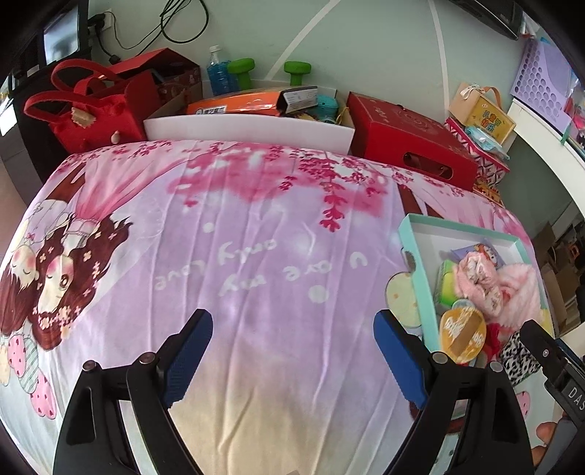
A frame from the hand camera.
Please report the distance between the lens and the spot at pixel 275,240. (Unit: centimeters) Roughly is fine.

Estimated at 23cm.

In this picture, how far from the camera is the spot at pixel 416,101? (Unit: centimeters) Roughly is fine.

It's about 50cm away.

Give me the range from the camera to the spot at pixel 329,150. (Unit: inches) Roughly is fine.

Depth: 15in.

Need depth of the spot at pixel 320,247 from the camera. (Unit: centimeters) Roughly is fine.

Somewhere near 23cm.

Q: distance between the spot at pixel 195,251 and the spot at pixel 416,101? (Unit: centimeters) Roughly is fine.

roughly 73cm

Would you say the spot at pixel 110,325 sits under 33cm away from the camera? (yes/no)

Yes

